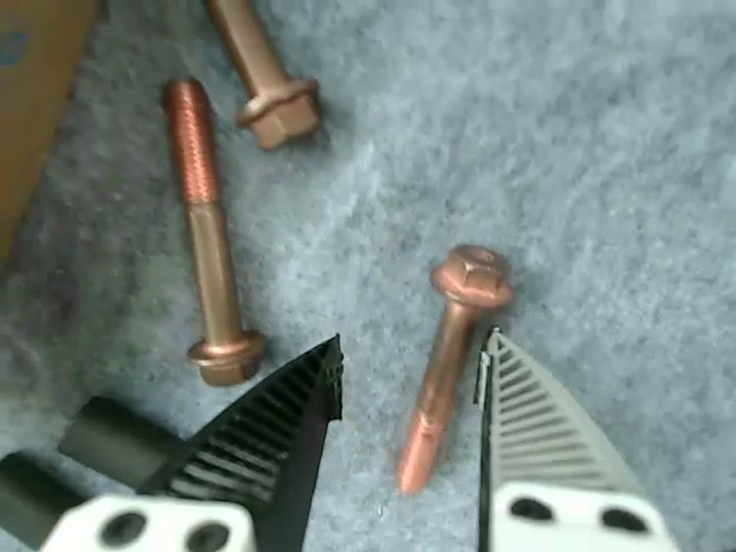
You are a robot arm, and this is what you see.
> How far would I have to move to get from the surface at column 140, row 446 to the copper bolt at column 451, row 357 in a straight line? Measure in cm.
9.1 cm.
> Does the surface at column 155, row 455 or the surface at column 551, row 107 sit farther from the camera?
The surface at column 155, row 455.
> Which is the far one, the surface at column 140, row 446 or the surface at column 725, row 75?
The surface at column 140, row 446.
